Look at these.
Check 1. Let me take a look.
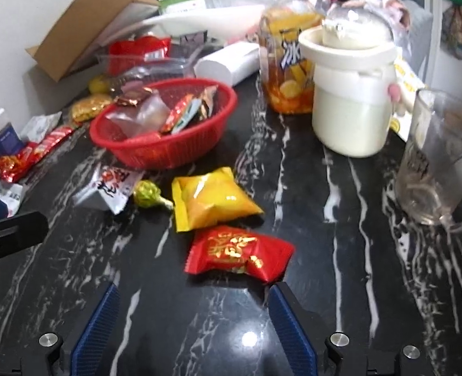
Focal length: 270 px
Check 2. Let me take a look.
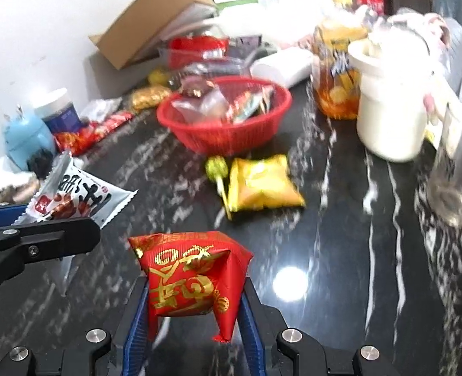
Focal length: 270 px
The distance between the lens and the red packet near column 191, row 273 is 0.099 m.
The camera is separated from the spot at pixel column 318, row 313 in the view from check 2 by 0.178 m.
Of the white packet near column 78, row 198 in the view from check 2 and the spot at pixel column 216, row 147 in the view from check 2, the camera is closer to the white packet near column 78, row 198 in the view from check 2.
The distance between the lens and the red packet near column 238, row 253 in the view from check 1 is 0.188 m.
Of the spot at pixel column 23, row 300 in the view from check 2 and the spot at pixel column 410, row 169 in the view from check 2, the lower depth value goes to the spot at pixel column 23, row 300 in the view from check 2.
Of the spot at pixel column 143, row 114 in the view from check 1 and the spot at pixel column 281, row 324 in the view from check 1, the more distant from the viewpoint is the spot at pixel column 143, row 114 in the view from check 1.
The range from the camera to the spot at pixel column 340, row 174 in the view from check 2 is 0.295 m.
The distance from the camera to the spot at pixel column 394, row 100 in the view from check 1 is 0.231 m.
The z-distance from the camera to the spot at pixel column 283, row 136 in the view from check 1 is 0.337 m.
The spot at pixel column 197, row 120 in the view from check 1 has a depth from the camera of 0.273 m.
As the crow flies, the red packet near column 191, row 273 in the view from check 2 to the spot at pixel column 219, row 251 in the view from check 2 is 0.014 m.
